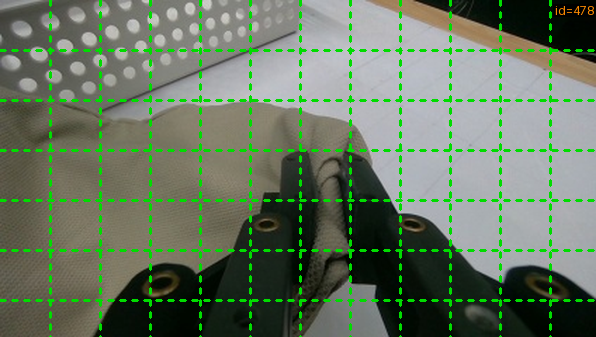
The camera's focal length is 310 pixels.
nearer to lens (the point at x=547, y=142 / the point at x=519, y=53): The point at x=547, y=142
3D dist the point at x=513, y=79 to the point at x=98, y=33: 33.8 cm
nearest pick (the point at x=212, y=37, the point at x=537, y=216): The point at x=537, y=216
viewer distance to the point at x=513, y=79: 27.6 cm
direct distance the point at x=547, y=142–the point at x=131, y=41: 31.2 cm
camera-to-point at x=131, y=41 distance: 21.8 cm
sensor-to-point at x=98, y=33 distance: 20.2 cm
